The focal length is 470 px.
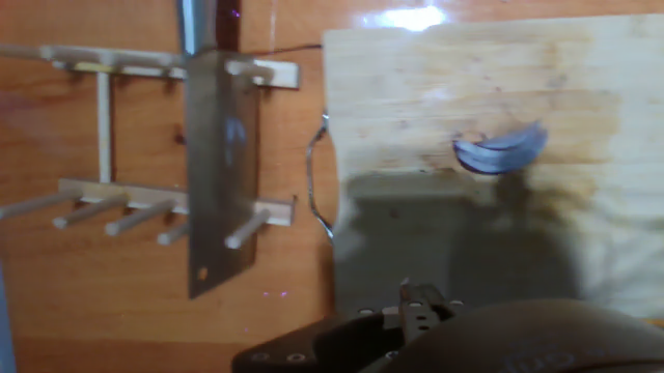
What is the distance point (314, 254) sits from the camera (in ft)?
1.397

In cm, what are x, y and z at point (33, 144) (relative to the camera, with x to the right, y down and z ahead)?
(-28.6, -4.1, 44.1)

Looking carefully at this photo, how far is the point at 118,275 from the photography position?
0.452 meters

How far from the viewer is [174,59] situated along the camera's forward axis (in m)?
0.378

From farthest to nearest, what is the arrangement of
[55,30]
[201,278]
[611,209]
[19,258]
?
[19,258], [55,30], [611,209], [201,278]

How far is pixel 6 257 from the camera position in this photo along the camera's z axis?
18.18 inches

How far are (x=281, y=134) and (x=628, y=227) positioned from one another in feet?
0.974

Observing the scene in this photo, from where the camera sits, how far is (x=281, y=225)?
42.5cm

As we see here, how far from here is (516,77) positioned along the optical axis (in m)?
0.368

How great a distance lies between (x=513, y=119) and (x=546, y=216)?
0.275 feet

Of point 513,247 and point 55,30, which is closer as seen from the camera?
point 513,247

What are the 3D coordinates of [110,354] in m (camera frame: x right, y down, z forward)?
(-0.226, 0.165, 0.467)

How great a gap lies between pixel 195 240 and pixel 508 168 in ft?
0.816

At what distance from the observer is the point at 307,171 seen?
415mm

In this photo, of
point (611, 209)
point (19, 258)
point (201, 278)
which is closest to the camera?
point (201, 278)

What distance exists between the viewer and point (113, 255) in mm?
449

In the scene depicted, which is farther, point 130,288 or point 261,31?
point 130,288

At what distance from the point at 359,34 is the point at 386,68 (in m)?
0.035

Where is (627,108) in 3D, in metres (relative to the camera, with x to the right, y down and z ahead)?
(0.222, -0.062, 0.363)

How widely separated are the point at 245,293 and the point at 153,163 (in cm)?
14.8

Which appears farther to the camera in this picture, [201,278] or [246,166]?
[246,166]

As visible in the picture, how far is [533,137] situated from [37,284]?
479mm

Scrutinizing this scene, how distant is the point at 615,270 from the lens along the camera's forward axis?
38.8cm
